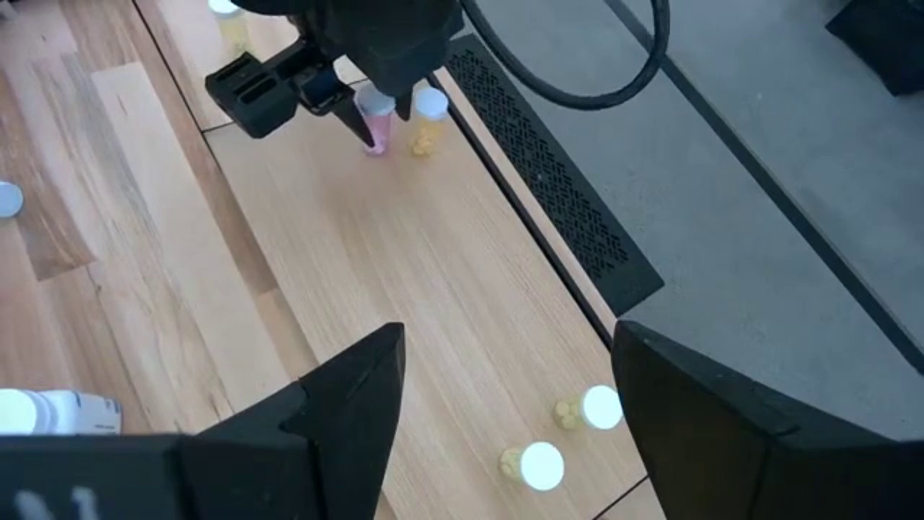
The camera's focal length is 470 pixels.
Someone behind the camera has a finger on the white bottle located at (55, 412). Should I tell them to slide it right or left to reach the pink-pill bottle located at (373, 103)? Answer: Right.
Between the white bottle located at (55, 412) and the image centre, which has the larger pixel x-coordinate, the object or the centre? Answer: The centre.
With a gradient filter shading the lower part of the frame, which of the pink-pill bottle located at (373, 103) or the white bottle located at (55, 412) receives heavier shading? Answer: The white bottle.
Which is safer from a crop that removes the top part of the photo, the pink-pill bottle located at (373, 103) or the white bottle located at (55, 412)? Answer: The white bottle.
